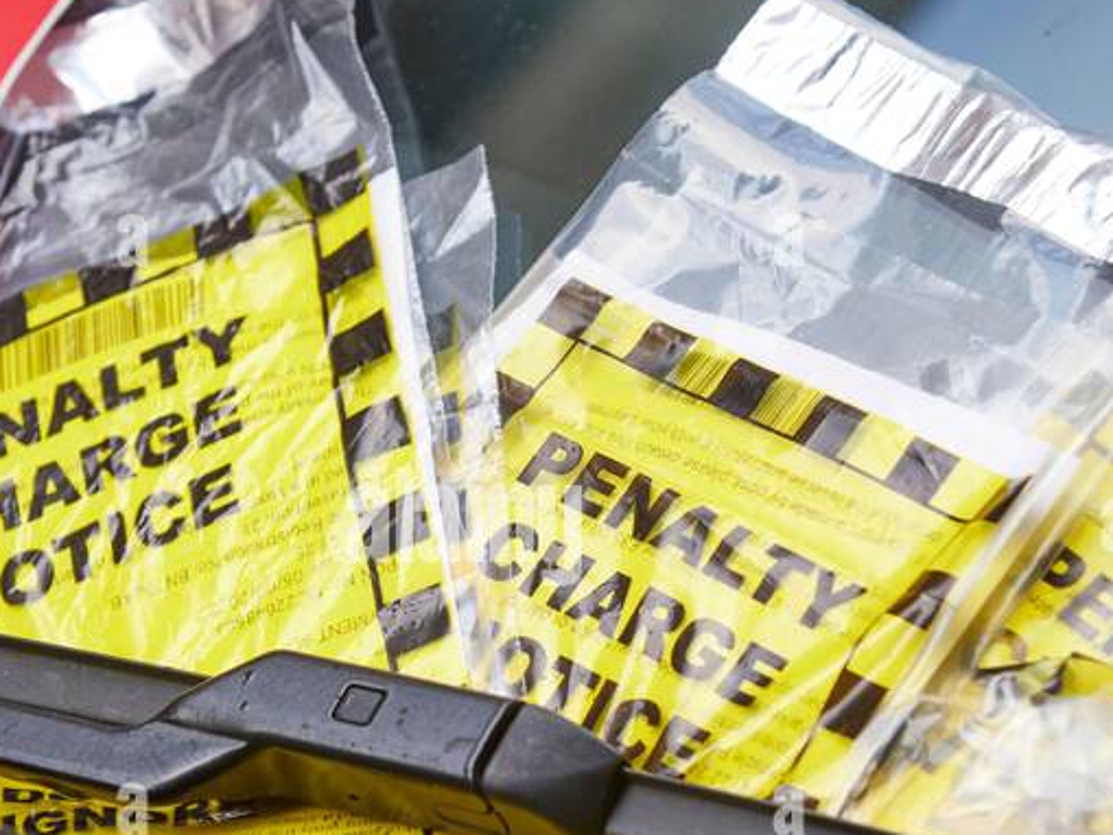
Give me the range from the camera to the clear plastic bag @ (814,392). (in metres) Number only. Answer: 0.492
